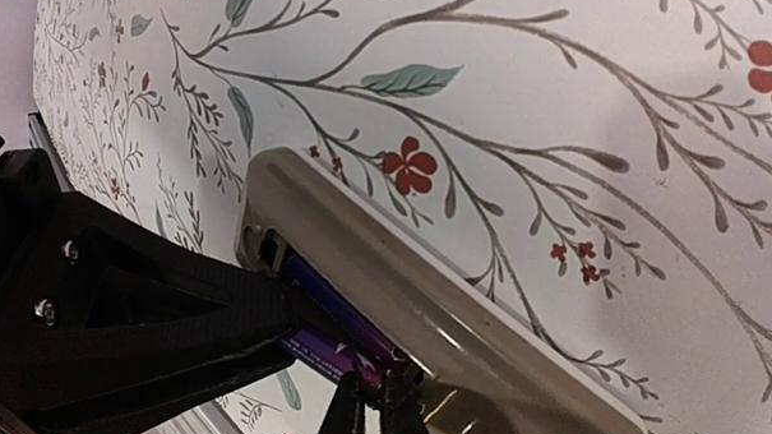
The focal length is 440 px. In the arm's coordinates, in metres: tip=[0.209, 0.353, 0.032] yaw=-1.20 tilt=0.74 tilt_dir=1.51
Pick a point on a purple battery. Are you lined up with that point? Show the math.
Purple battery: pixel (328, 356)
Going straight down, the gripper lands at: (430, 340)
Error right in the image ~ -0.014 m
Error up in the image ~ 0.003 m
Image right, in the arm's axes = (cos(yaw), sin(yaw)) = (cos(-1.20), sin(-1.20)) = (0.362, -0.932)
Image up, in the arm's axes = (-sin(yaw), cos(yaw)) = (0.932, 0.362)
Move = error right * image right + error up * image up = -0.014 * (0.362, -0.932) + 0.003 * (0.932, 0.362) = (-0.002, 0.014) m
Goal = tip + move = (0.209, 0.353) + (-0.002, 0.014) = (0.207, 0.367) m
Distance to move = sqrt((-0.002)**2 + 0.014**2) = 0.014 m
Lined up (within 0.02 m)? 0.014 < 0.02, so yes
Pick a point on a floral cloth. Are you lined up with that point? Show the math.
Floral cloth: pixel (518, 47)
Going straight down, the gripper lands at: (430, 340)
Error right in the image ~ 0.021 m
Error up in the image ~ 0.077 m
Image right, in the arm's axes = (cos(yaw), sin(yaw)) = (cos(-1.20), sin(-1.20)) = (0.362, -0.932)
Image up, in the arm's axes = (-sin(yaw), cos(yaw)) = (0.932, 0.362)
Move = error right * image right + error up * image up = 0.021 * (0.362, -0.932) + 0.077 * (0.932, 0.362) = (0.079, 0.008) m
Goal = tip + move = (0.209, 0.353) + (0.079, 0.008) = (0.288, 0.361) m
Distance to move = sqrt(0.079**2 + 0.008**2) = 0.079 m
Lined up (within 0.02 m)? 0.079 >= 0.02, so no
